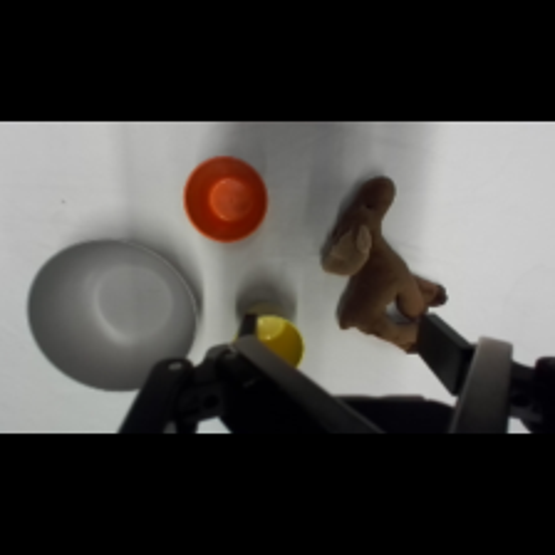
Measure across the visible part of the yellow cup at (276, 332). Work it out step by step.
True size ≈ 7.3 cm
Endpoints: (260, 316), (301, 356)
Apparent size = √((301 - 260)² + (356 - 316)²) = 57 px
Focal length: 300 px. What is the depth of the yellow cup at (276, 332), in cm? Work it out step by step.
Depth = focal length · true size / apparent size = 300 · 7.3 / 57 = 38.4 cm
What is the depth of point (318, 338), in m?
0.416
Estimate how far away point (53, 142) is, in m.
0.331
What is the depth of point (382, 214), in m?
0.342
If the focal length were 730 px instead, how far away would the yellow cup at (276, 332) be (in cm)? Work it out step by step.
Depth = focal length · true size / apparent size = 730 · 7.3 / 57 = 93.5 cm
